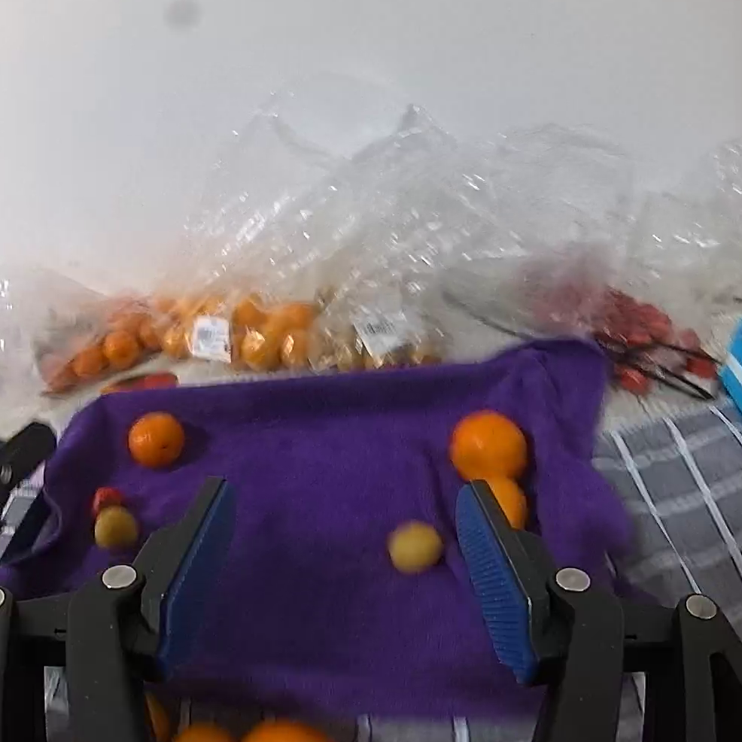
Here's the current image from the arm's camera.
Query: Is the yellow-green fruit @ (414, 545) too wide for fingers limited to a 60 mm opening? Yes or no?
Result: no
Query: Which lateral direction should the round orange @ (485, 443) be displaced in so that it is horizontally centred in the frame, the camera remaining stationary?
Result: left
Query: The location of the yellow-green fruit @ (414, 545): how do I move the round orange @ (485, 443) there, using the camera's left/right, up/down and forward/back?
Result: 41 mm to the left, 46 mm down, 26 mm back
